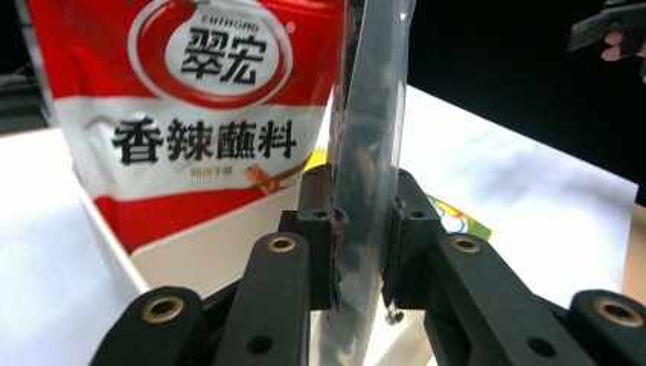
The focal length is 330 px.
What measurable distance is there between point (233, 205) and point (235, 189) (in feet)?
0.04

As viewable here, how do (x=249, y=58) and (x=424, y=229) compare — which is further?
(x=249, y=58)

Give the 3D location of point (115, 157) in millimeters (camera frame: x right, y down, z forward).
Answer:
(-111, -13, 176)

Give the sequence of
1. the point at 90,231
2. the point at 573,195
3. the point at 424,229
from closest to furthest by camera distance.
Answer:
the point at 424,229 < the point at 90,231 < the point at 573,195

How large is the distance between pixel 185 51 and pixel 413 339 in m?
0.22

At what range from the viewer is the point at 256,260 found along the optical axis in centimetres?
6.7

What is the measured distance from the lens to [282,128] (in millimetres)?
224

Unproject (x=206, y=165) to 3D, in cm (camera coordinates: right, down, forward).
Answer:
(-7.3, -1.1, 20.8)

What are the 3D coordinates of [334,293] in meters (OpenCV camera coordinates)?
(0.003, 0.028, 0.083)

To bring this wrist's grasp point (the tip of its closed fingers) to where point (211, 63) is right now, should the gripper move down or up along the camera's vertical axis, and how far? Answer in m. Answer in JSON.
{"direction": "up", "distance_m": 0.070}

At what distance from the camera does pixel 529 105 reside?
79.7cm

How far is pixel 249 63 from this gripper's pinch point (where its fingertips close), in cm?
11.6

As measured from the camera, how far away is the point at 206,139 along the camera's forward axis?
0.651 feet

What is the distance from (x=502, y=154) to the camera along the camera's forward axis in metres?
0.51

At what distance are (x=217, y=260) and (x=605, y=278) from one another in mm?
363

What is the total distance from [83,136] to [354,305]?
0.525 ft

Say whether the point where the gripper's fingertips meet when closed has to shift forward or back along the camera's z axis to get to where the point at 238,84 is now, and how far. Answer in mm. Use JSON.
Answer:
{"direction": "forward", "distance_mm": 77}

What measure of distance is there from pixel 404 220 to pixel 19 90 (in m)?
2.10

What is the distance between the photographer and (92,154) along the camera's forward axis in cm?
17.1

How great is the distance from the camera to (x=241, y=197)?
0.762 ft

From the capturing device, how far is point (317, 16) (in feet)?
0.63

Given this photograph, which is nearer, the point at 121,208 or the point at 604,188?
the point at 121,208

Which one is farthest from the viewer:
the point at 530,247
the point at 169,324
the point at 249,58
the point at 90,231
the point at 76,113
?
the point at 530,247

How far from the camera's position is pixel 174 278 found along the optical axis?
0.20 meters

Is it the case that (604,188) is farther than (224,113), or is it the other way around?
(604,188)

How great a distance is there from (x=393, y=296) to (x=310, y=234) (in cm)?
2.7

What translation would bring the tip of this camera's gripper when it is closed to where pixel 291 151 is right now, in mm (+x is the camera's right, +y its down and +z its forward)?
(-32, -28, 122)
